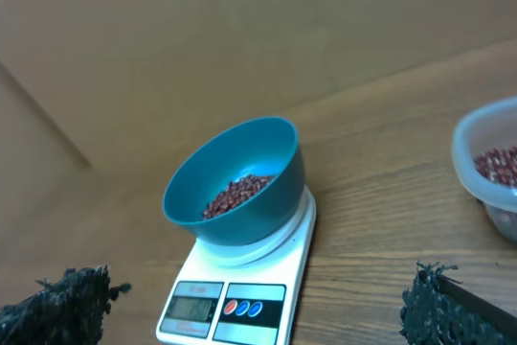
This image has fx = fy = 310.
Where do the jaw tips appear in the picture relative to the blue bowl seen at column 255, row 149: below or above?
Below
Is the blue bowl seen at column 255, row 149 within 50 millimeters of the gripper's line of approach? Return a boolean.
False
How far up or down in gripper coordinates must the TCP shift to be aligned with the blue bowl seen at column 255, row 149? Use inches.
2.8 inches down
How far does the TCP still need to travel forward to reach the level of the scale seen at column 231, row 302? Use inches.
6.0 inches
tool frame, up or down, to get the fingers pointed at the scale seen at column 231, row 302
Down
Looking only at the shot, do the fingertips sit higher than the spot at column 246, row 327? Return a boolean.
True
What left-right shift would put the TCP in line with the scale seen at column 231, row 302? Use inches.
1.2 inches to the left
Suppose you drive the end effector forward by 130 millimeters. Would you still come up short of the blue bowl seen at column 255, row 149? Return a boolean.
True
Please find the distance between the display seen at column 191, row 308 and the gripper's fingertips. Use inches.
10.5 inches
